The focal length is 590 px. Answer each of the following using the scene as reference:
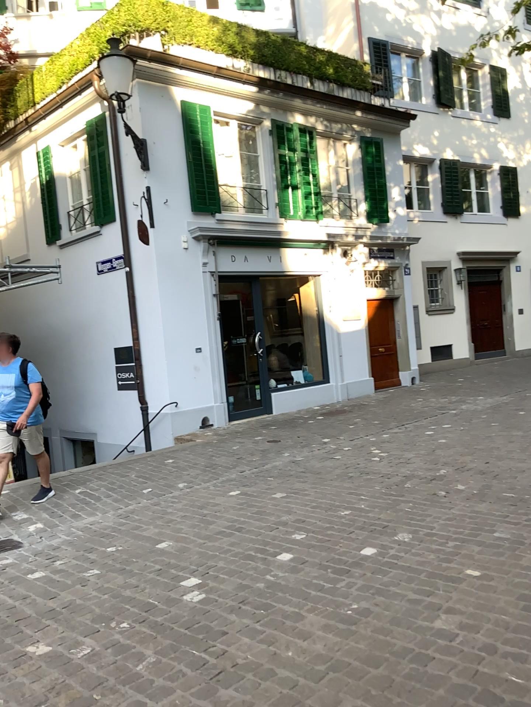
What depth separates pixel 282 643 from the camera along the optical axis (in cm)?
258

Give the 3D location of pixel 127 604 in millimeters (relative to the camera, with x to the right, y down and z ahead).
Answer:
(-732, 1387, 3152)

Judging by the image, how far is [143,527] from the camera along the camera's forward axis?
4.71 metres

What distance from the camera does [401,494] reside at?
15.4ft

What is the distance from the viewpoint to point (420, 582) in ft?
9.92

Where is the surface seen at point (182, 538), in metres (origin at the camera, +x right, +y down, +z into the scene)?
(-0.59, 1.40, 4.28)

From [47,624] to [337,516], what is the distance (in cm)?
213

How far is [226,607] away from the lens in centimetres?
300

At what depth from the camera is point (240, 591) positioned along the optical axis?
319cm

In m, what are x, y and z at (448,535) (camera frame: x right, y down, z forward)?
(1.14, 1.18, 3.65)

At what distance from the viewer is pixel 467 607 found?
2.71 metres

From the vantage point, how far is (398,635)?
8.30ft

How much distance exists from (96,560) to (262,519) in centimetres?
126

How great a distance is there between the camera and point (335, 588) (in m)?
3.09

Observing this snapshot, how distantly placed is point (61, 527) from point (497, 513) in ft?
11.4
